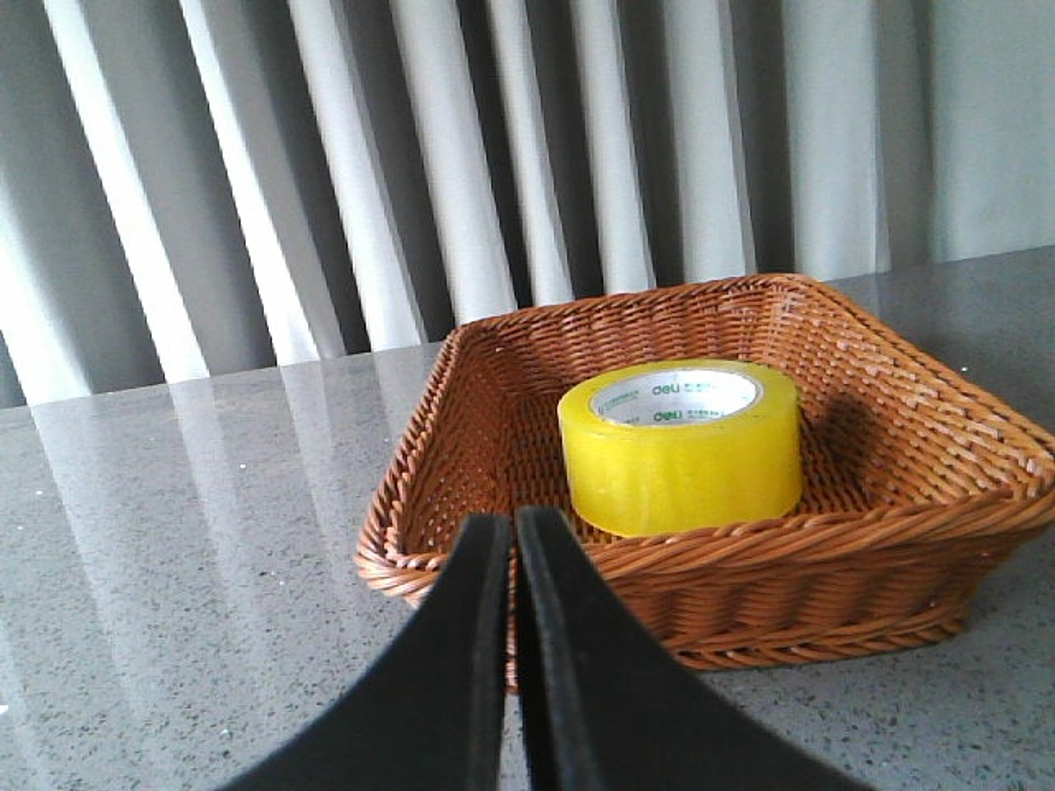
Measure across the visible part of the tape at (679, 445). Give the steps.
True size: about 10.3 cm
Opposite edges: (566, 461), (798, 428)
Size in the image = sqrt((798 - 566)^2 + (461 - 428)^2) = 234 px
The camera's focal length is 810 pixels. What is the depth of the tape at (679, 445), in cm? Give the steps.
Distance = focal length * true size / size in the image = 810 * 10.3 / 234 = 35.7 cm
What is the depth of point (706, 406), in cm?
40.7
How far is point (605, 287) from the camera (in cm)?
79.0
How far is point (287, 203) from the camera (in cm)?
73.9
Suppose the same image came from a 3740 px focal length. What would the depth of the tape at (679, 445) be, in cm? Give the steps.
Distance = focal length * true size / size in the image = 3740 * 10.3 / 234 = 164.6 cm
